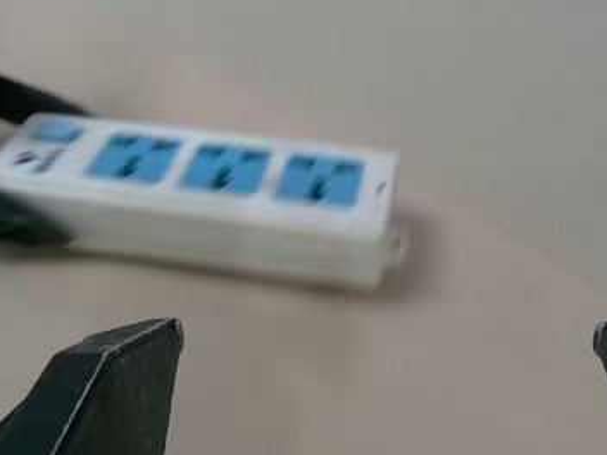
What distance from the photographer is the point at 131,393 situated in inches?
3.20

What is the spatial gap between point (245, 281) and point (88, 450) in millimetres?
245

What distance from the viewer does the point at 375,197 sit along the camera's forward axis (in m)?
0.31

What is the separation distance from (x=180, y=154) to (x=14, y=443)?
26.5 cm

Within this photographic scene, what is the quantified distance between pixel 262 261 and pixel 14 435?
0.24 meters

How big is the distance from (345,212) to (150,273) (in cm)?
9.4

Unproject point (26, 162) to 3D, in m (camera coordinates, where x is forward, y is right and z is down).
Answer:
(0.316, -0.124, -0.029)

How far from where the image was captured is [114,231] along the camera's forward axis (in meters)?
0.31

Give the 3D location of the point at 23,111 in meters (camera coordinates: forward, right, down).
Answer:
(0.355, -0.141, -0.058)

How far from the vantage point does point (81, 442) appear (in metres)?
0.07

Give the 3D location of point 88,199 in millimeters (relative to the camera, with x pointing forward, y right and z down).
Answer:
(303, -93, -12)

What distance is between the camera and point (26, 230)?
305 mm

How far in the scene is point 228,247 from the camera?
1.005 feet

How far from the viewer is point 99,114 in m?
0.40

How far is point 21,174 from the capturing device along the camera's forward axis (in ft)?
1.01

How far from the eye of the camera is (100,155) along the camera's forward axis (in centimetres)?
32.0
